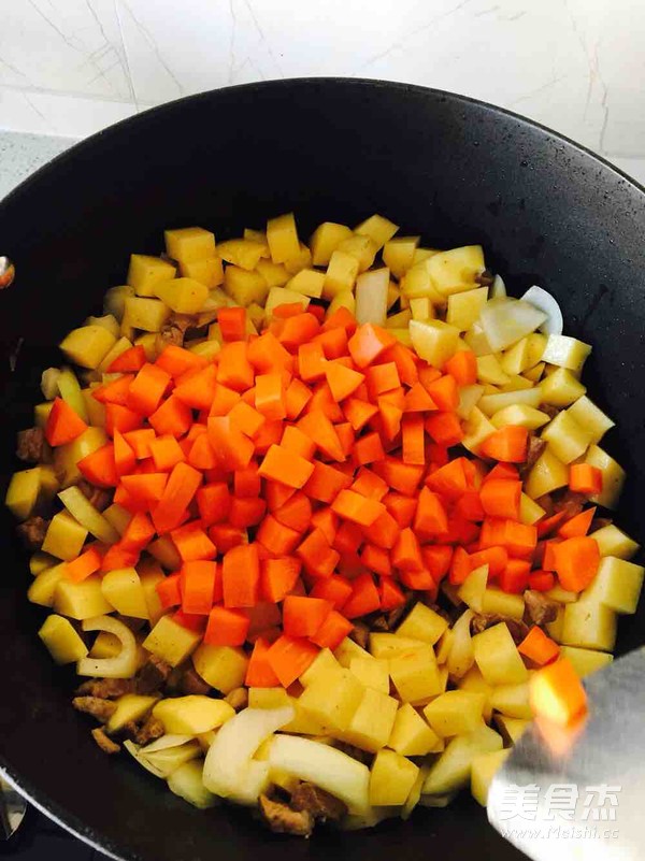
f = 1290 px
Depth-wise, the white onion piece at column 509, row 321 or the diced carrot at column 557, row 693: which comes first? the diced carrot
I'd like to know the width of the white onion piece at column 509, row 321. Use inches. approximately 0.8 in
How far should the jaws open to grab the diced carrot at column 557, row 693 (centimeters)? approximately 1.8 cm
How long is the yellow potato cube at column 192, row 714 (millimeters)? approximately 28 mm
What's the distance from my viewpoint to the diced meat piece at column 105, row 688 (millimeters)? approximately 446 mm
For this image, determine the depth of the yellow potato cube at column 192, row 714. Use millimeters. approximately 437 mm
